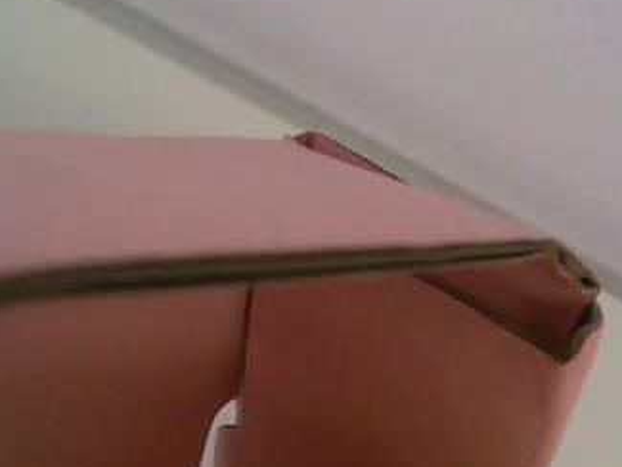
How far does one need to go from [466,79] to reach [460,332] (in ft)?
1.234

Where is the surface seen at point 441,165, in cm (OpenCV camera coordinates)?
(8.1, -4.2, 46.7)

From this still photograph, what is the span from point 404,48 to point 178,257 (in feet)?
1.247

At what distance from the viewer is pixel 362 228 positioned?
6.5cm

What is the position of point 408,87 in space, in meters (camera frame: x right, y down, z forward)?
(0.057, -0.084, 0.436)

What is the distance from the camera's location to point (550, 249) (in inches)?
2.43

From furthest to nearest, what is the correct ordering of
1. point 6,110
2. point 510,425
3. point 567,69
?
point 567,69
point 6,110
point 510,425

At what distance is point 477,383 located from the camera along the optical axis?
0.066 m

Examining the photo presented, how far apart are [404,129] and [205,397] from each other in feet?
1.249

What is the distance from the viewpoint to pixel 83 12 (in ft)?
1.310

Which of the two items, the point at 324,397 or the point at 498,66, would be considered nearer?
the point at 324,397

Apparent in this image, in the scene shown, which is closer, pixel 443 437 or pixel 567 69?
pixel 443 437

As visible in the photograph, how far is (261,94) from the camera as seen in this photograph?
1.403ft

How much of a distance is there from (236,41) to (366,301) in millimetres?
376

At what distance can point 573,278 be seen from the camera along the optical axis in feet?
0.199

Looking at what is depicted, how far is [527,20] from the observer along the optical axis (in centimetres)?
38.7

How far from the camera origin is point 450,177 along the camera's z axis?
1.544 ft

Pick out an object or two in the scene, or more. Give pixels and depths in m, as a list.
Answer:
- box [402,423]: 0.073 m
